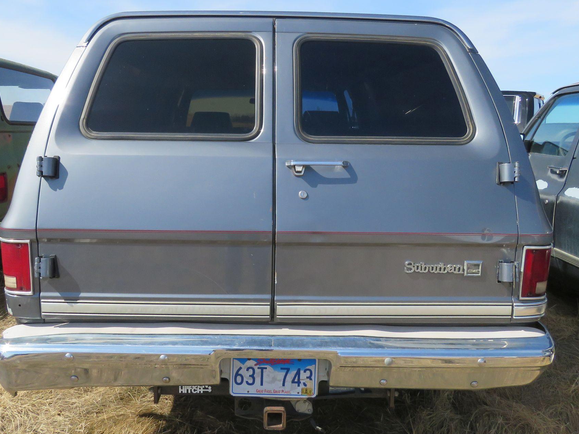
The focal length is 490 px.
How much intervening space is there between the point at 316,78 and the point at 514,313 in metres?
1.28

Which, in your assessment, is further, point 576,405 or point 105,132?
point 576,405

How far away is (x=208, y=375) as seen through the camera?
188cm

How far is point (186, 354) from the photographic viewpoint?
184 centimetres

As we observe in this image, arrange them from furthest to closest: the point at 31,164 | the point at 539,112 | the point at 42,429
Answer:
the point at 539,112, the point at 42,429, the point at 31,164

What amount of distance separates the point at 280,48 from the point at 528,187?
1173 millimetres

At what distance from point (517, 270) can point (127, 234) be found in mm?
1549

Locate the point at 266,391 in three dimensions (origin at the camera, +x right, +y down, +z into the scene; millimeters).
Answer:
(-94, 685, 1953)

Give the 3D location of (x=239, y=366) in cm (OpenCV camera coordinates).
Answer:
(-20, 58, 193)

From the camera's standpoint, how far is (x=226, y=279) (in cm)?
196

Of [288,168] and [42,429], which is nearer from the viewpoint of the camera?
[288,168]

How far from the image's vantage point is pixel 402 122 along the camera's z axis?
7.00 feet

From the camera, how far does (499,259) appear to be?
2018mm

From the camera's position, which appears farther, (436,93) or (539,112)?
(539,112)

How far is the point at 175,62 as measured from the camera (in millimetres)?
2101

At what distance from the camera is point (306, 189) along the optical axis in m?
1.97

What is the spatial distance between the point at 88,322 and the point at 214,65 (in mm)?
1203

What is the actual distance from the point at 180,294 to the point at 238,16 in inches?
47.8

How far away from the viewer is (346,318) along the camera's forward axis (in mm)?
2029

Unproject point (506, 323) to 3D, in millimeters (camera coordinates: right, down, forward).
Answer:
(881, 433, 2082)

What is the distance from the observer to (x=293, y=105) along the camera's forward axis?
6.76 ft

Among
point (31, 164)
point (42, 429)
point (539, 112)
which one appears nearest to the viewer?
point (31, 164)

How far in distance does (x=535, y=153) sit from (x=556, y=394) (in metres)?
2.51
